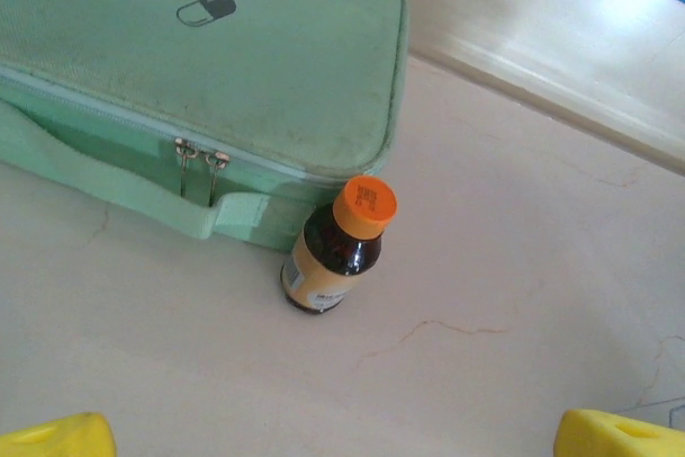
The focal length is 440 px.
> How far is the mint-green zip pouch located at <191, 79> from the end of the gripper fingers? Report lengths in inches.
about 8.0 inches
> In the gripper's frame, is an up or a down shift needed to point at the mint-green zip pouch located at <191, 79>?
up
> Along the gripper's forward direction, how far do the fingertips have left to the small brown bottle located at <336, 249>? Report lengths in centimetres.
about 14.1 centimetres
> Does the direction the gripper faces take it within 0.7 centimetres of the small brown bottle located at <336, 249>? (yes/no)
no
